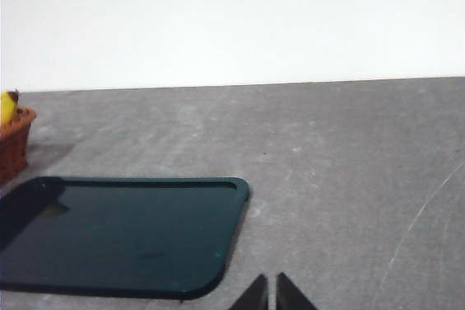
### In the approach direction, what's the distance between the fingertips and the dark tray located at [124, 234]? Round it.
20 centimeters

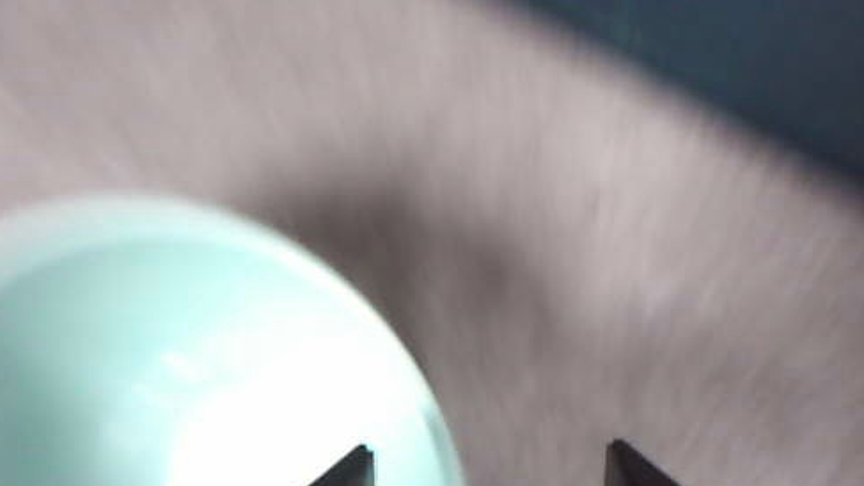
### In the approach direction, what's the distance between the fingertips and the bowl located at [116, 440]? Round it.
6 centimeters

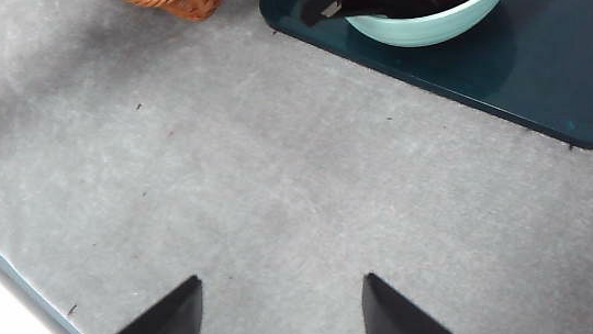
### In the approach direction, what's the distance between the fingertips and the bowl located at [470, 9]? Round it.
18 centimeters

